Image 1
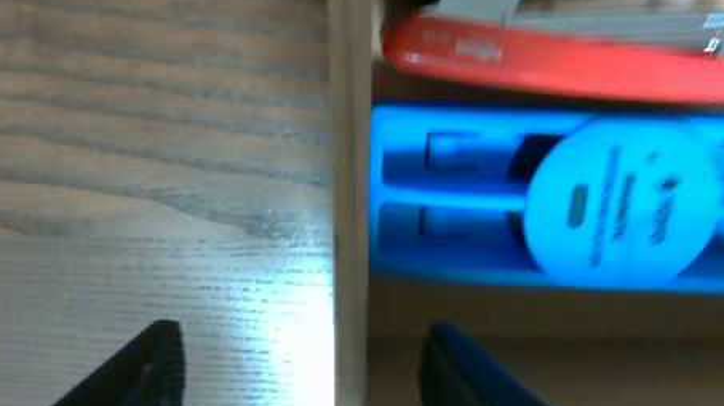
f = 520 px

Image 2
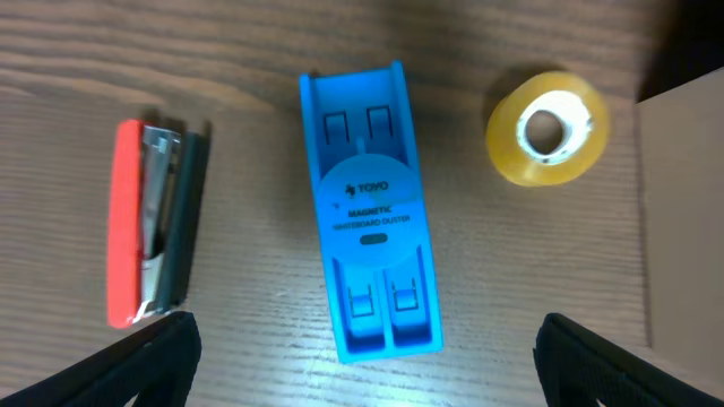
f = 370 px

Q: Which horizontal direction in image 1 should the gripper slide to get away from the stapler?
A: left
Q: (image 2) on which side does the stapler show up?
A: left
